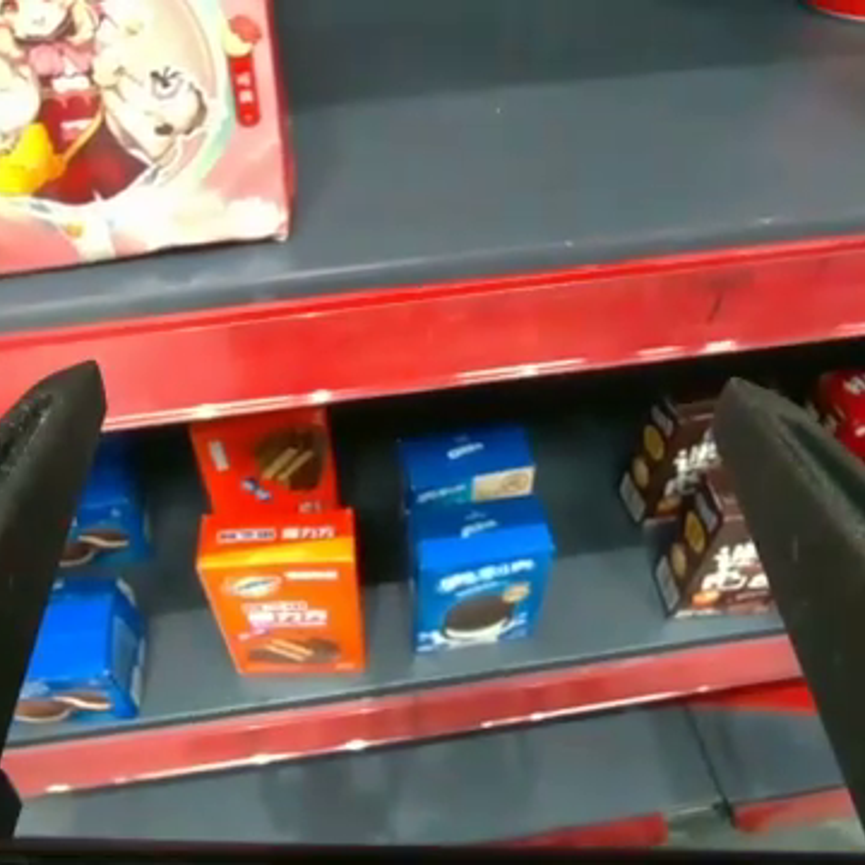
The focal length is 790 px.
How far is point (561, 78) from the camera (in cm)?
37.4
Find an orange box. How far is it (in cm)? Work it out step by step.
Location: (275, 561)
Opposite edges: (208, 595), (359, 590)
Apparent span = √((359 - 208)² + (595 - 590)²) = 151 px
Real span ≈ 9.7 cm
Depth = focal length × real span / apparent span = 790 × 9.7 / 151 = 50.7 cm
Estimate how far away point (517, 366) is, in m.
0.305
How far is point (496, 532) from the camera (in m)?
0.536
